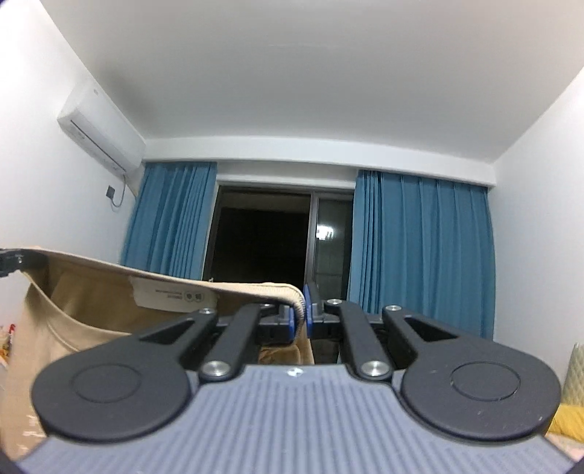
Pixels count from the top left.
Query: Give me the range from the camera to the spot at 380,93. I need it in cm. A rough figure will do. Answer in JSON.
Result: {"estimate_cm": 152}
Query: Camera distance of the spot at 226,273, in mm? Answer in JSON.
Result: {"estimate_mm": 2210}
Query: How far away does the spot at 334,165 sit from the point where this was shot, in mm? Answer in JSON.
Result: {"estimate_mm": 2030}
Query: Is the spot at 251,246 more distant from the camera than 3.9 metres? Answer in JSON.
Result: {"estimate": false}
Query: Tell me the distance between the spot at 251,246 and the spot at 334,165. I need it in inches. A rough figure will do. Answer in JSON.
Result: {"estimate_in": 37}
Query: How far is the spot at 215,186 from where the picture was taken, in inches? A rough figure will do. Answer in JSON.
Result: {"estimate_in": 86}
